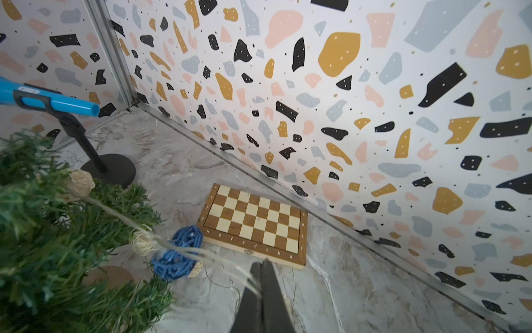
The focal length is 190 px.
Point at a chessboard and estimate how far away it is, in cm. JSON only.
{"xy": [255, 226], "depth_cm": 41.0}
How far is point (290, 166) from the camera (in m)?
0.49
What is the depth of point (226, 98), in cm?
46.1
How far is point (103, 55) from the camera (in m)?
0.53
